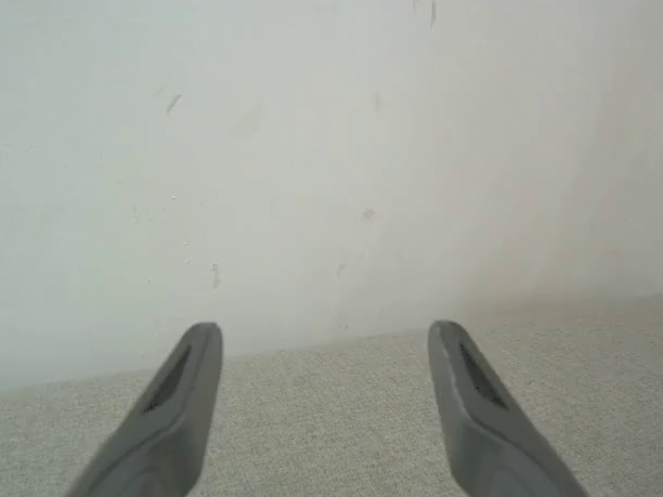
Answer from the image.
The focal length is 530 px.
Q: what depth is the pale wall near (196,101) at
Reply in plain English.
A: The scene depth at the pale wall near (196,101) is 0.338 m.
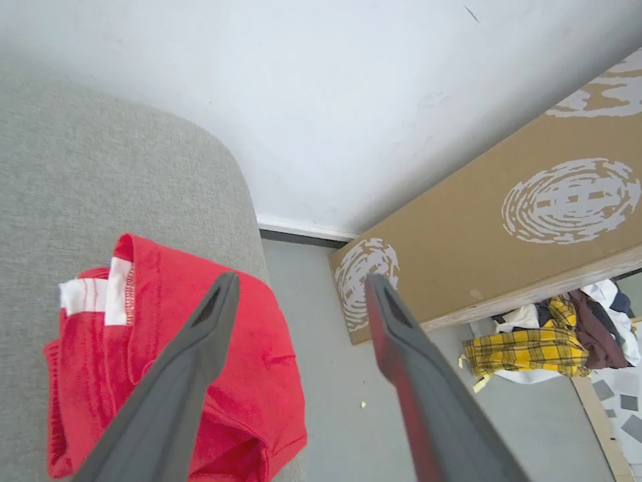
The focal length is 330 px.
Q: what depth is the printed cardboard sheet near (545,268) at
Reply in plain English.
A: The scene depth at the printed cardboard sheet near (545,268) is 0.531 m.
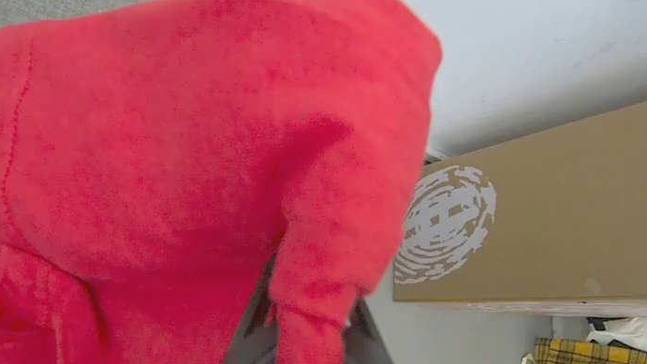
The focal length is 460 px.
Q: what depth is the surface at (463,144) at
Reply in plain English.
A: The scene depth at the surface at (463,144) is 0.809 m.
